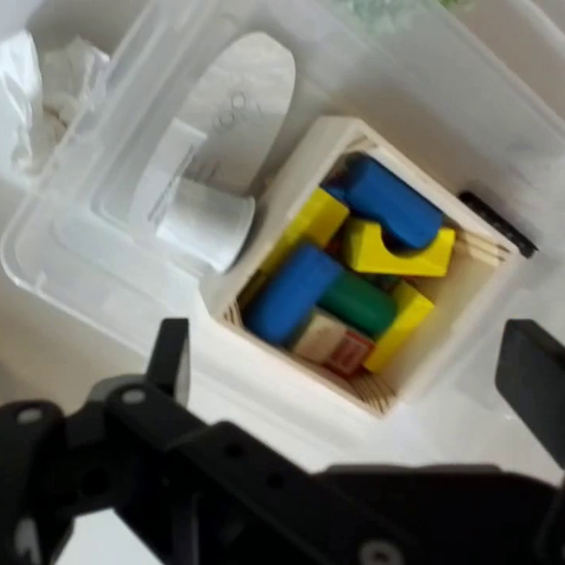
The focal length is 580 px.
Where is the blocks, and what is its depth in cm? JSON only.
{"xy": [360, 301], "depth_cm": 36.6}
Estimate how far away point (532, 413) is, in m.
0.14
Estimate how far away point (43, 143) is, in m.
0.34
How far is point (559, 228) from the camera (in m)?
0.42
